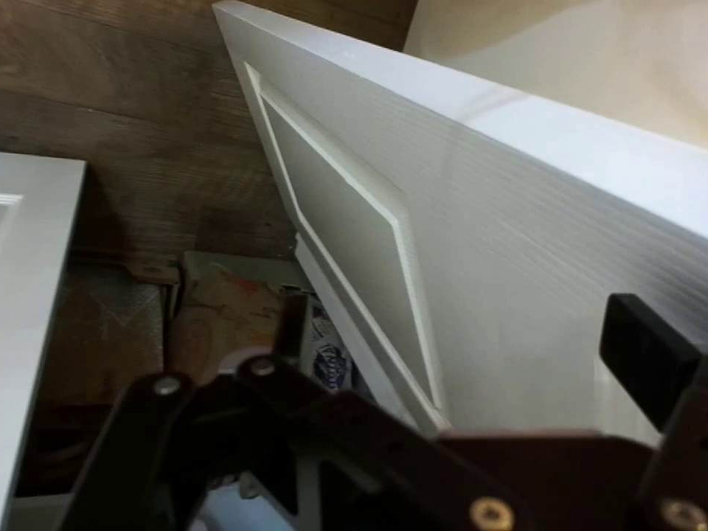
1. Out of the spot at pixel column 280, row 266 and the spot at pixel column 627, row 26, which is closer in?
spot at pixel column 627, row 26
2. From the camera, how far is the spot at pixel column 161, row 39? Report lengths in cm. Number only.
103.0
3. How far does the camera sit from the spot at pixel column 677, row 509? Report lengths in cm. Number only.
7.0
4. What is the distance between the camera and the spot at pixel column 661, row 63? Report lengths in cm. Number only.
61.5
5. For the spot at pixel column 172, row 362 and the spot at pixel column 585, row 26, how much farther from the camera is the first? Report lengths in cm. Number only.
27.2
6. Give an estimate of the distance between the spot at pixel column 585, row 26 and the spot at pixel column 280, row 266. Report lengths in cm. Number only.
82.9
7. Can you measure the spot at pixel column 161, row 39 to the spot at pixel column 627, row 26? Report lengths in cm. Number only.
80.4
